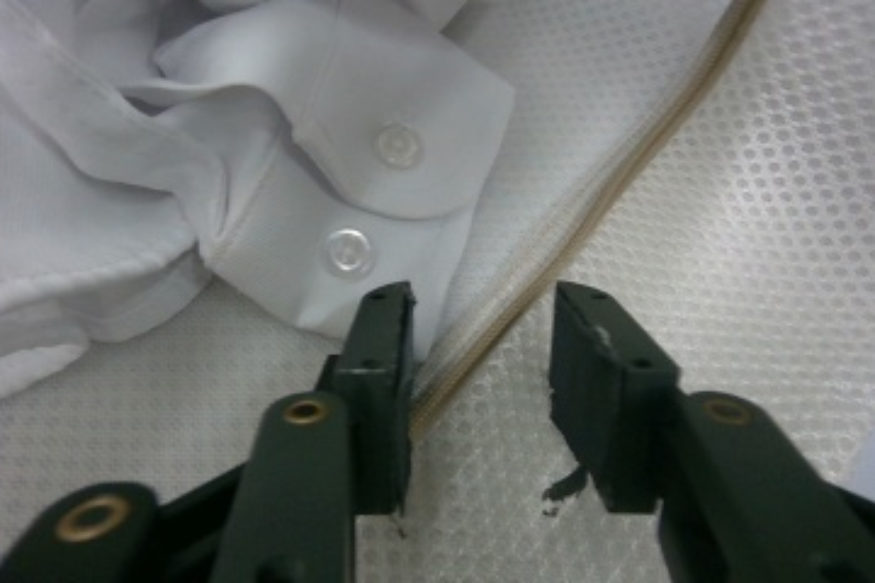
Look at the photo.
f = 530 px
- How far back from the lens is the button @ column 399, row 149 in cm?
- approx. 14.3 centimetres
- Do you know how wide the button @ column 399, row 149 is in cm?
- approx. 1.2 centimetres
